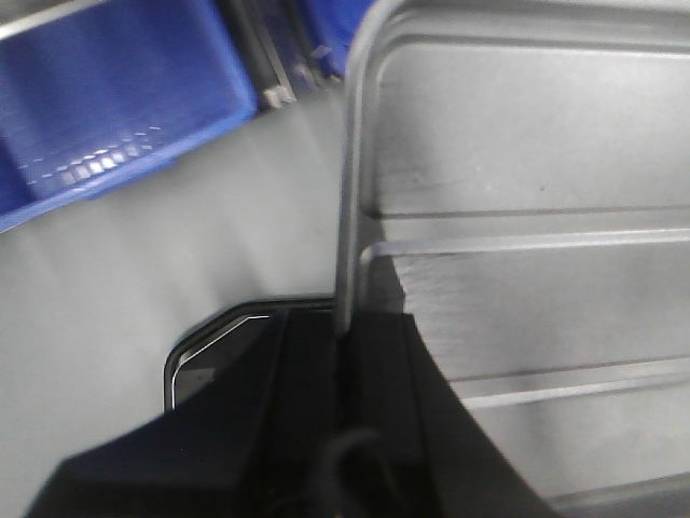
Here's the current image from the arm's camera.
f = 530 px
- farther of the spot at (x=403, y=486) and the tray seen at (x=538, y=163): tray seen at (x=538, y=163)
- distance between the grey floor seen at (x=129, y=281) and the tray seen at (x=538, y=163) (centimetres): 88.4
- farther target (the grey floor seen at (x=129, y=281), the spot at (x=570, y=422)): grey floor seen at (x=129, y=281)
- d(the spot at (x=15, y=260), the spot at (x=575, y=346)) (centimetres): 95.9
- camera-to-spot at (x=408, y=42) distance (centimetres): 14.7
